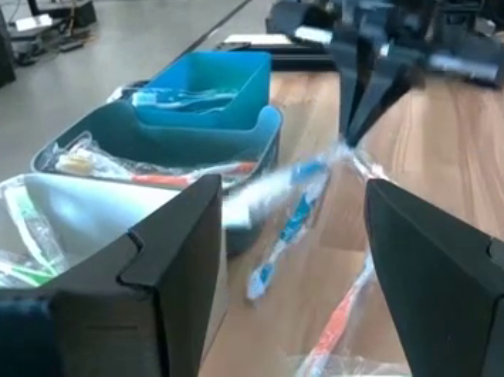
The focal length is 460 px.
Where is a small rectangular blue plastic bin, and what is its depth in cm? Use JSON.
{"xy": [209, 71], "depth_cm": 63.7}
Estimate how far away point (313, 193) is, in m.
0.434
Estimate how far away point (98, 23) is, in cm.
462.5
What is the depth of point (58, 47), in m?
3.900
